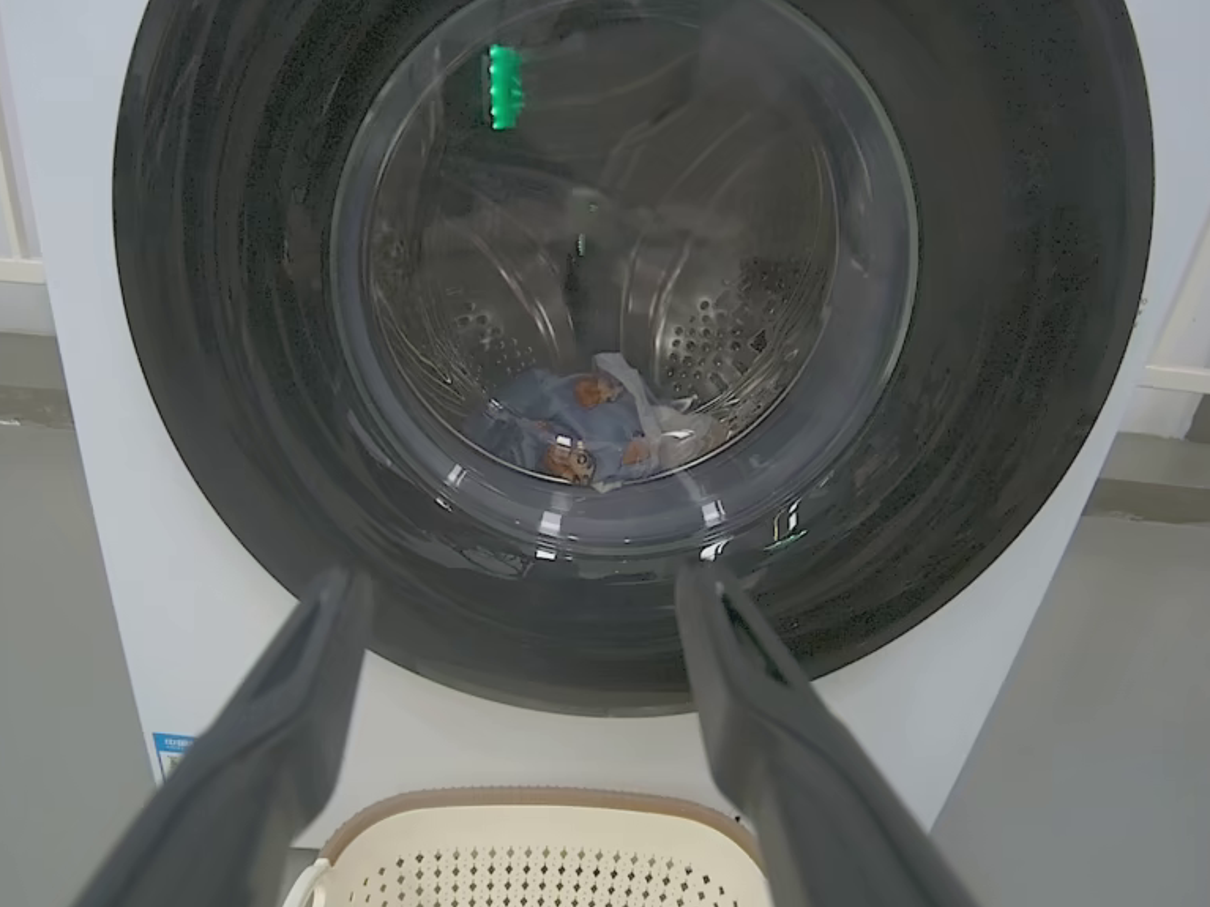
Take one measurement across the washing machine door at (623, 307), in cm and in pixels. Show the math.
Real size ≈ 46.7 cm
Edge pixels: (125, 307), (1133, 307)
Apparent size = 1133 − 125 = 1008 px
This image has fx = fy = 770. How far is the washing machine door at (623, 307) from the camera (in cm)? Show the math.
Distance = focal length × real size / apparent size = 770 × 46.7 / 1008 = 35.7 cm
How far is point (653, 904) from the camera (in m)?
0.527
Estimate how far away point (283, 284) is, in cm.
38.7
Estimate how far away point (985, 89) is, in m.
0.318
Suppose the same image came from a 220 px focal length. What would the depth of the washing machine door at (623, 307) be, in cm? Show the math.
Distance = focal length × real size / apparent size = 220 × 46.7 / 1008 = 10.2 cm
